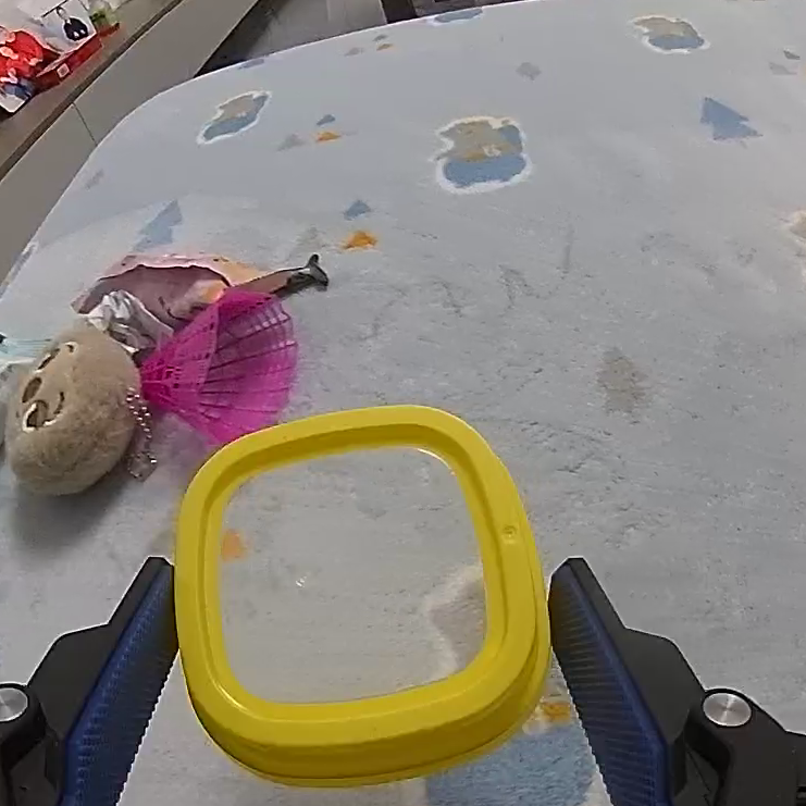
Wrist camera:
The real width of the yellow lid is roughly 2.4 inches.
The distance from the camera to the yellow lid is 3.7 inches.
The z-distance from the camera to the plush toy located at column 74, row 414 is 9.5 inches.
